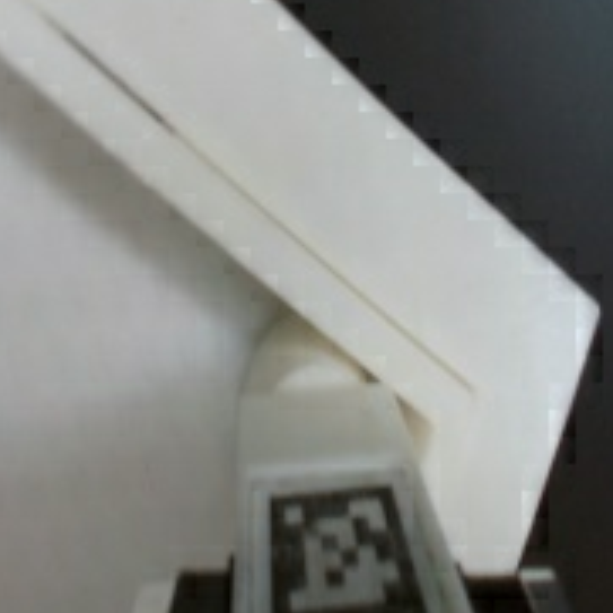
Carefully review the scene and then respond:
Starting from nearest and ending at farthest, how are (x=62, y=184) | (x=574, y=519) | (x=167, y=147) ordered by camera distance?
1. (x=167, y=147)
2. (x=62, y=184)
3. (x=574, y=519)

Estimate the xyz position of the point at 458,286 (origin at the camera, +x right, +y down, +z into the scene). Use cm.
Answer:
(3.0, -0.2, 10.7)

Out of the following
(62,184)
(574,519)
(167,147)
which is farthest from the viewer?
(574,519)

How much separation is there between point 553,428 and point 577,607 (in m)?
0.06

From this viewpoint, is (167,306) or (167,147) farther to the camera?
(167,306)

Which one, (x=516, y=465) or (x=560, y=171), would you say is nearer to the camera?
(x=516, y=465)

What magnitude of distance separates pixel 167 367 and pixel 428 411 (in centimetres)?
6.3

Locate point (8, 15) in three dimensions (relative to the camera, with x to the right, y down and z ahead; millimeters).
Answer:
(-52, -29, 95)

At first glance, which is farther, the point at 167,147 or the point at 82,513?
the point at 82,513

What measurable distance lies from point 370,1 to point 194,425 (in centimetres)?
7.2

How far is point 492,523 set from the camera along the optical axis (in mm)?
114

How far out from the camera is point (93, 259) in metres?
0.13

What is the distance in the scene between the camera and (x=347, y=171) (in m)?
0.10

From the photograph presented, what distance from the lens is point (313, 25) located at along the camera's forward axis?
12.6 centimetres

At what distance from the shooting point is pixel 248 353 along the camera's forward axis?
5.22 inches

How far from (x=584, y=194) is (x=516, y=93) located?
24 millimetres

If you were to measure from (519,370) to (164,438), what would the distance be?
8.4 cm

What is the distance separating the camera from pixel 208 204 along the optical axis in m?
0.10

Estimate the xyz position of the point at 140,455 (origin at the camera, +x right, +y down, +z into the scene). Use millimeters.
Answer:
(-42, 21, 134)

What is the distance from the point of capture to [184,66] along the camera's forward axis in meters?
0.10

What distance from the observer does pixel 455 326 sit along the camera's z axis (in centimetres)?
10.8

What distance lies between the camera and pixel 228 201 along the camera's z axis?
10.2 cm
